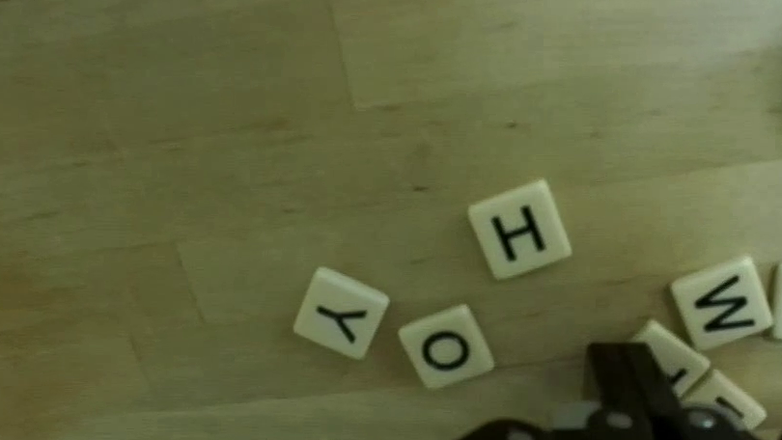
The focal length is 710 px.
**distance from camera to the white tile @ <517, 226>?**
I'd say 15.7cm.

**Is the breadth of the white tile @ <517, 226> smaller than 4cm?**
yes

